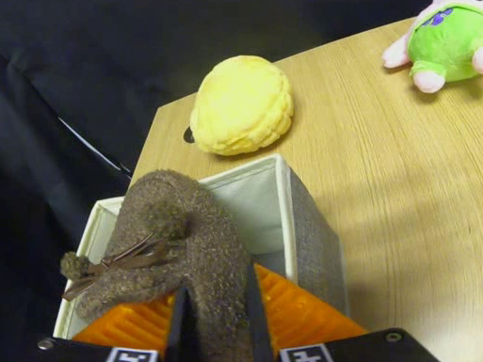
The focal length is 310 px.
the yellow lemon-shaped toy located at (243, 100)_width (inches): 5
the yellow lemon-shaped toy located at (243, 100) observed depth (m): 0.40
